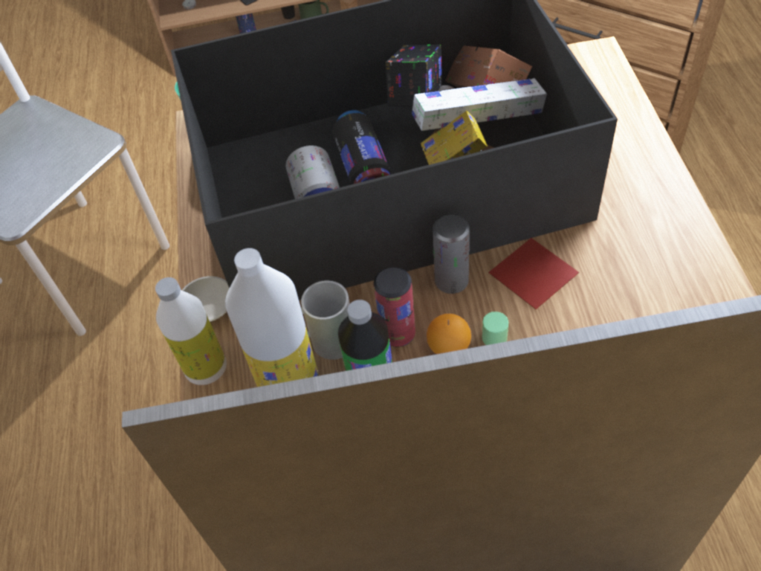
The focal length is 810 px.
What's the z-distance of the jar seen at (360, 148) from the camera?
1.34 m
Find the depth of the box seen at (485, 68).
1.34 m
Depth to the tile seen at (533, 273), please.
1.28 m
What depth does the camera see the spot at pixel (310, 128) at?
1.52 m
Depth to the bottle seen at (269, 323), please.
0.98 m
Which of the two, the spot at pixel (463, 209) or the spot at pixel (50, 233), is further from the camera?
the spot at pixel (50, 233)
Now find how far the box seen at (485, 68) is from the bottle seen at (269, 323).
0.63 m
